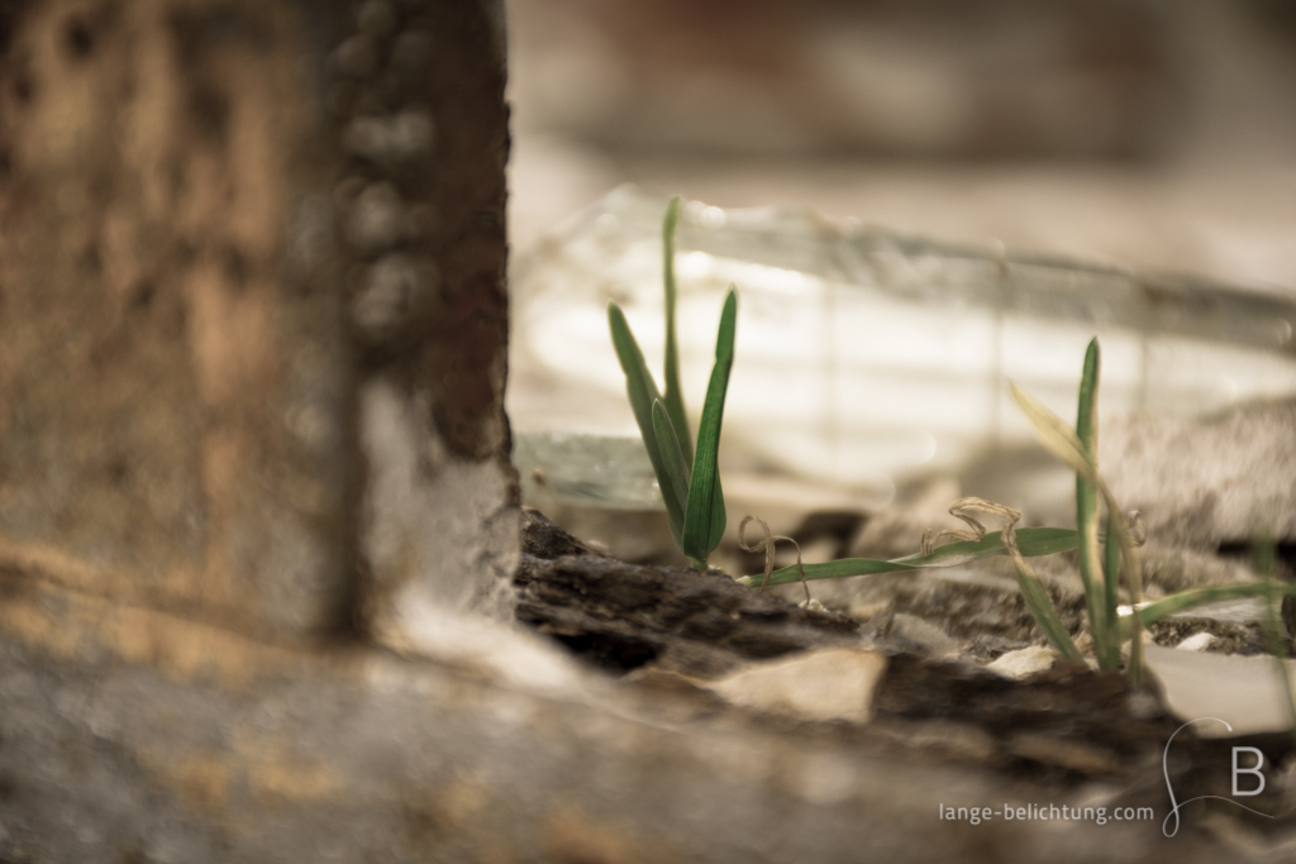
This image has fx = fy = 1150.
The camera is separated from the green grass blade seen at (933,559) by 0.146 meters.
